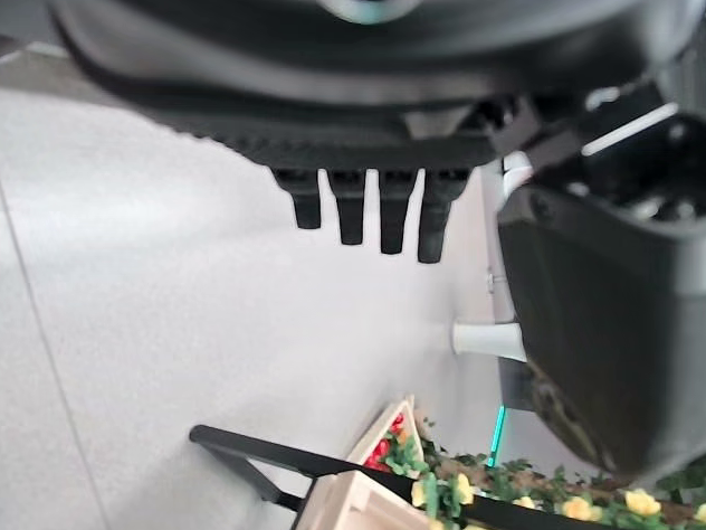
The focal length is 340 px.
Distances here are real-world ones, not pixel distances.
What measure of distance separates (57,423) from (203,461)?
0.927 ft

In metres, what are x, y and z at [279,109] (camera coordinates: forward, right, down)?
(0.058, -0.012, -0.026)

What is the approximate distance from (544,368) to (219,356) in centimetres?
76.7

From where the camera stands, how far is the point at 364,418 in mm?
1238

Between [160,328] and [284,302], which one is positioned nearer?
[160,328]

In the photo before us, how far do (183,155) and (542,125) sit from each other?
78.5 cm

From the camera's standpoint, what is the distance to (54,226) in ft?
1.737

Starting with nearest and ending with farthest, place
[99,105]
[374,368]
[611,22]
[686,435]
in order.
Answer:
1. [611,22]
2. [686,435]
3. [99,105]
4. [374,368]

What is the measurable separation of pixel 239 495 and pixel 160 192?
667 mm

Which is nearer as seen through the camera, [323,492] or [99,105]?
[323,492]

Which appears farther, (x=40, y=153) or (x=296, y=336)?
(x=296, y=336)

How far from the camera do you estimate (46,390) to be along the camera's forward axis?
49.9 centimetres

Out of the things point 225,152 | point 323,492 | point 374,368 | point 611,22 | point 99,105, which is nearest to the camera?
point 611,22

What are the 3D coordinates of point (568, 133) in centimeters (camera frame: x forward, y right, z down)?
(5.9, 3.8, -2.3)

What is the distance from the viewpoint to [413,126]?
6.2cm

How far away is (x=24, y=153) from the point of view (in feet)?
1.658

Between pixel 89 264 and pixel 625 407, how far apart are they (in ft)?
2.258

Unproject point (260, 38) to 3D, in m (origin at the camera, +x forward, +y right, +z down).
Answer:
(0.048, -0.012, -0.031)

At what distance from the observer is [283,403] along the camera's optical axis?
0.897 meters

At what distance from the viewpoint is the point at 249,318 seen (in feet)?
2.725

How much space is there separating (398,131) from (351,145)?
0.015 meters

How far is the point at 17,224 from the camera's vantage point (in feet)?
1.616

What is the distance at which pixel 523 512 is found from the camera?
393mm
